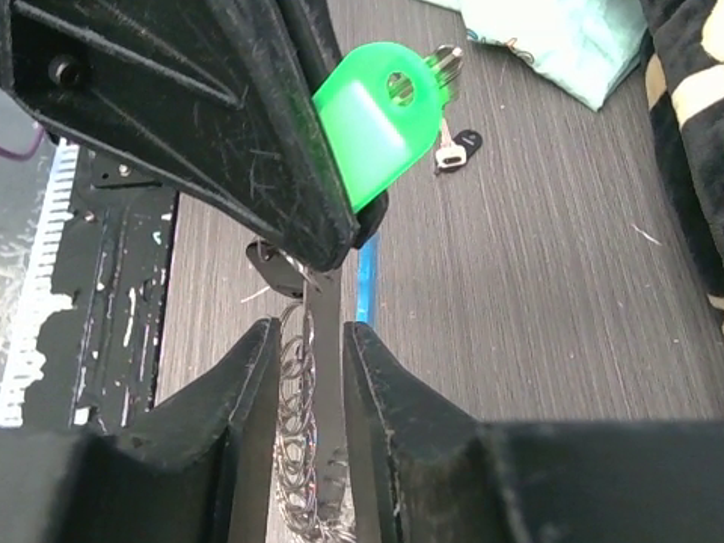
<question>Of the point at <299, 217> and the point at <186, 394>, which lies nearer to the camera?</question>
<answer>point at <186, 394></answer>
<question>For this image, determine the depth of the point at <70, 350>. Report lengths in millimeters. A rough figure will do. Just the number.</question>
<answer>458</answer>
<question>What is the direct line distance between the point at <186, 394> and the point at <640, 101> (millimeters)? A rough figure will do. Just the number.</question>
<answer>519</answer>
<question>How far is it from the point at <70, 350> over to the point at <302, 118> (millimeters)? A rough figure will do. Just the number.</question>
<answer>425</answer>
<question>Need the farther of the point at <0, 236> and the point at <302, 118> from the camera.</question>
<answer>point at <0, 236></answer>
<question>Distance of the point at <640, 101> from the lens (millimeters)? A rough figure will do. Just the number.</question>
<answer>511</answer>
